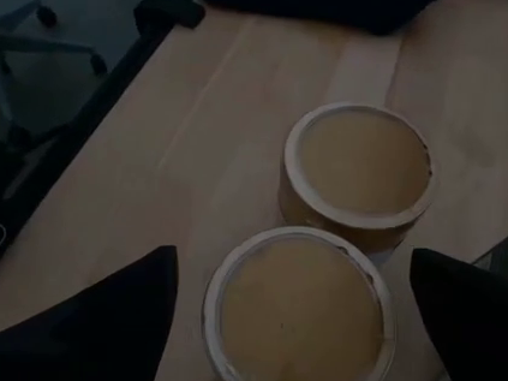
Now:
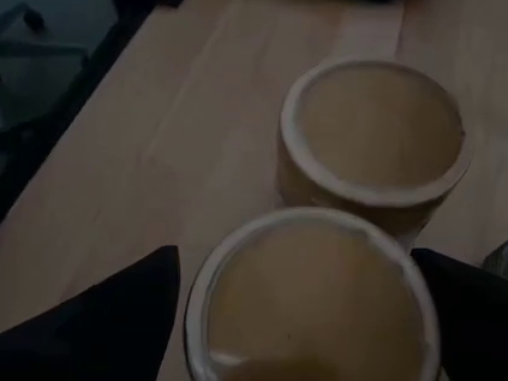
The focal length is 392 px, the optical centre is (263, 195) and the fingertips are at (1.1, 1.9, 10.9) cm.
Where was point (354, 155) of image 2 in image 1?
[343, 186]
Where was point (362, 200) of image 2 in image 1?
[346, 222]
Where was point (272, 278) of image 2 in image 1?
[274, 281]
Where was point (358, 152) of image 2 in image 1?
[346, 183]
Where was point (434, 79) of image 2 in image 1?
[412, 127]
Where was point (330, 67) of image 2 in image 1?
[327, 111]
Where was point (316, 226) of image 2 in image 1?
[307, 243]
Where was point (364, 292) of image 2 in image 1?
[343, 295]
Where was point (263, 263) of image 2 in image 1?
[265, 271]
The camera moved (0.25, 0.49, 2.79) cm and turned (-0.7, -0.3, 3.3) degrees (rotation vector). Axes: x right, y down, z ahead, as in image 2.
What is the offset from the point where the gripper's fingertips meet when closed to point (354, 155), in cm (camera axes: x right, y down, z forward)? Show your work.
Same point in image 1: (343, 186)
Lens distortion: small
With the camera's turn undone = (343, 186) rotated by (0.7, 0.3, -3.3) degrees = (344, 177)
Shift in y = 177 - 155 = 22 px
Pixels from centre = 177 - 195 = -18 px
Depth = (focal length * move down - pixels from centre * move ahead) / shift = (392 * 0.49 - (-18) * 2.79) / 22 = (192.08 - (-50.22)) / 22 = 242.3 / 22 = 11.0 cm
Right of the camera = (x - centre x) * depth / focal length = (354 - 263) * 11.0 / 392 = 2.6 cm
Down from the camera = (y - centre y) * depth / focal length = (155 - 195) * 11.0 / 392 = -1.1 cm
Offset = (right, down, depth) - fingertips = (2.6, -1.1, 11.0) - (1.1, 1.9, 10.9) = (1.5, -3.0, 0.1) cm
Between the fingers? no
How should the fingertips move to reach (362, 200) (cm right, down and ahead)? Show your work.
Same point in image 1: (346, 222)
Lens distortion: small
With the camera's turn undone = (346, 222) rotated by (0.7, 0.3, -3.3) degrees = (349, 212)
Shift in x = 349 - 362 = -13 px
Pixels from centre = 349 - 263 = 86 px
Depth = (focal length * move right - pixels from centre * move ahead) / shift = (392 * 0.25 - 86 * 2.79) / (-13) = (98 - 239.94) / (-13) = -141.94 / (-13) = 10.9 cm
Right of the camera = (x - centre x) * depth / focal length = (362 - 263) * 10.9 / 392 = 2.8 cm
Down from the camera = (y - centre y) * depth / focal length = (200 - 195) * 10.9 / 392 = 0.1 cm
Offset = (right, down, depth) - fingertips = (2.8, 0.1, 10.9) - (1.1, 1.9, 10.9) = (1.7, -1.8, 0.0) cm
Between the fingers? maybe
